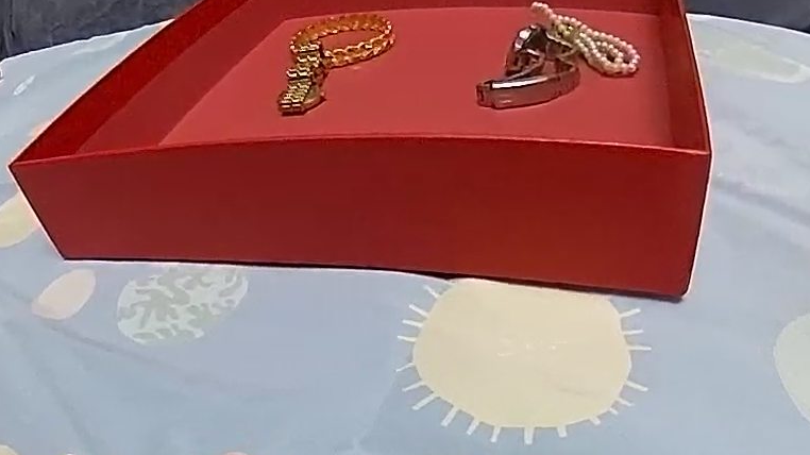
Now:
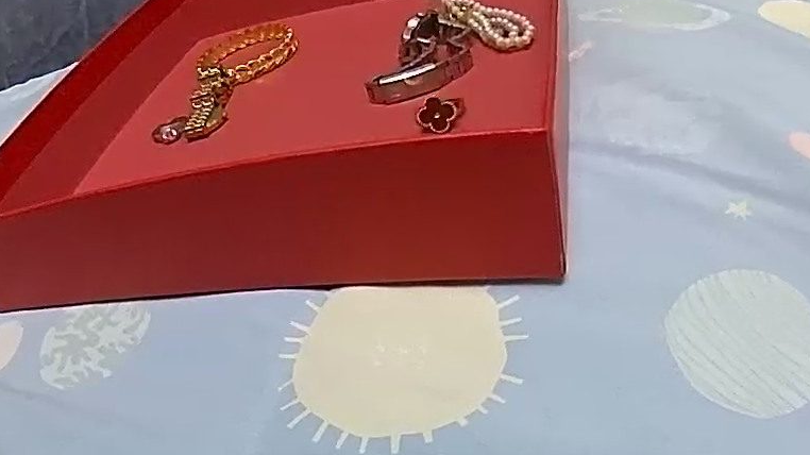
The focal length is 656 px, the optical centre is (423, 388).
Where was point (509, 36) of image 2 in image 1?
[616, 62]
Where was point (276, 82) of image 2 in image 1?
[374, 71]
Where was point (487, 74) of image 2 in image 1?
[594, 95]
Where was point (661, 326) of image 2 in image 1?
[771, 353]
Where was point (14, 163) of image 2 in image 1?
[101, 108]
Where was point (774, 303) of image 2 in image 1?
out of view
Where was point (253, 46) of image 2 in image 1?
[347, 33]
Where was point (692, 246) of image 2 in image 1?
[795, 283]
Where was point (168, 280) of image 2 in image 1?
[276, 246]
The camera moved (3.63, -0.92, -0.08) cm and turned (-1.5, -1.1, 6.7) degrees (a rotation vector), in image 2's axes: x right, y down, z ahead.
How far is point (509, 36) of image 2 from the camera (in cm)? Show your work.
In image 1: (616, 62)
Lens distortion: too large to triangulate
Depth by eye: about 26.8 cm
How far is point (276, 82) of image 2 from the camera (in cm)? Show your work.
In image 1: (374, 71)
Lens distortion: too large to triangulate
Depth by eye: about 29.6 cm
